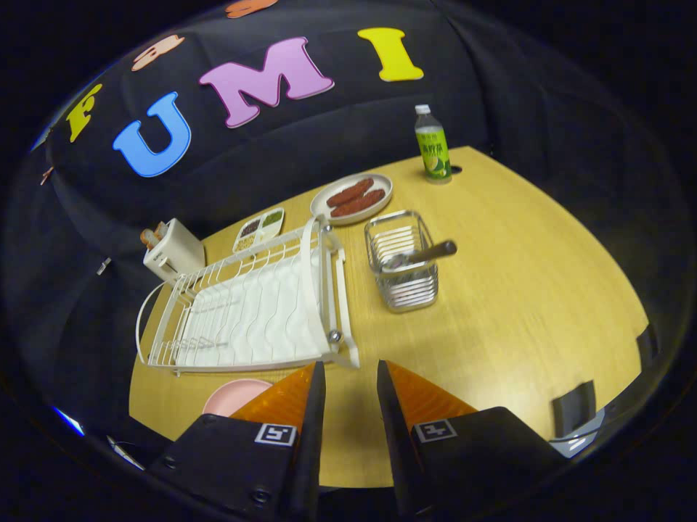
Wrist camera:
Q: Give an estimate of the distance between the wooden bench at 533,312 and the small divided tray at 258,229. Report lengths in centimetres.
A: 62.0
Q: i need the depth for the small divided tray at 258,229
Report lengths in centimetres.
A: 59.8
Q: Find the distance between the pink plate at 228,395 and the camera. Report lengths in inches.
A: 9.9
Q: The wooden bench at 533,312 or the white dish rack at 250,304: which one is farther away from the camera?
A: white dish rack
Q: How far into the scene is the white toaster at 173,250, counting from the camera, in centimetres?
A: 48.2
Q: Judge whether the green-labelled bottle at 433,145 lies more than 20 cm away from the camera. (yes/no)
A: yes
